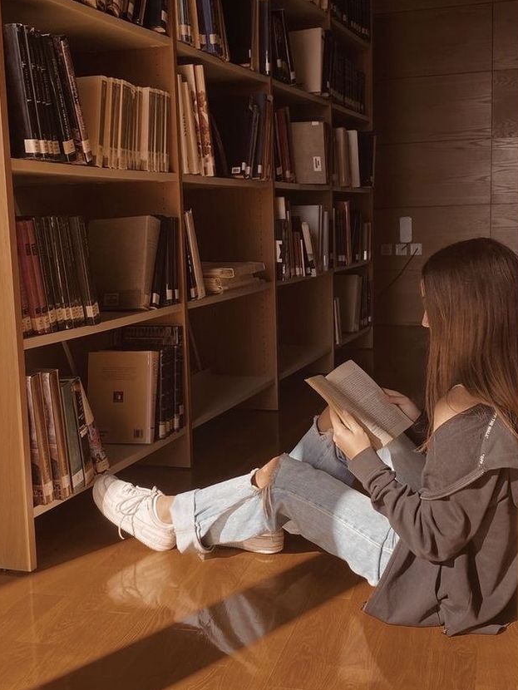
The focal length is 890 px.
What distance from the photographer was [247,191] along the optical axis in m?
3.87

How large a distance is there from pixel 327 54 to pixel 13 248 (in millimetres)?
2942

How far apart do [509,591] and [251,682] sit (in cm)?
55

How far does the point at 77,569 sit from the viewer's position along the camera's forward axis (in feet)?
7.23

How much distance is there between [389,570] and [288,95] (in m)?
2.95

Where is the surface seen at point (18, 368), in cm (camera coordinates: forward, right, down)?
(210, -57, 6)

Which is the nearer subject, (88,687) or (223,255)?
(88,687)

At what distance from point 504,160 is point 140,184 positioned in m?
3.69

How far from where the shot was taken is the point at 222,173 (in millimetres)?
3452

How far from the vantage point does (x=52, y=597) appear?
2.04 m

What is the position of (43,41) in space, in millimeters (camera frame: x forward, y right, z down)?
(2185, -528, -744)

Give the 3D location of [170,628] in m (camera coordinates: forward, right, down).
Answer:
(1.88, -0.19, 0.60)

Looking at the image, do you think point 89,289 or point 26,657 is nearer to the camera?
point 26,657

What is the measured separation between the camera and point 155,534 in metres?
2.24

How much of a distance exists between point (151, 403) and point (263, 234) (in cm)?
131

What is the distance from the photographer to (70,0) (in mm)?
2280

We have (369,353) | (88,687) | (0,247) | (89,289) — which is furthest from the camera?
(369,353)

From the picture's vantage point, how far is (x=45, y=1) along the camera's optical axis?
7.21 ft

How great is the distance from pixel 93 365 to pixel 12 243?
0.82m

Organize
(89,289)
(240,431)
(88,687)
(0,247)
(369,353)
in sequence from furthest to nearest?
(369,353), (240,431), (89,289), (0,247), (88,687)

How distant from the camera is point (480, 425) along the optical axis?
1.66 metres

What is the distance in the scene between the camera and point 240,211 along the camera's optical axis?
12.7ft

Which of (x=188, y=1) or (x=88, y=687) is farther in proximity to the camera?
(x=188, y=1)
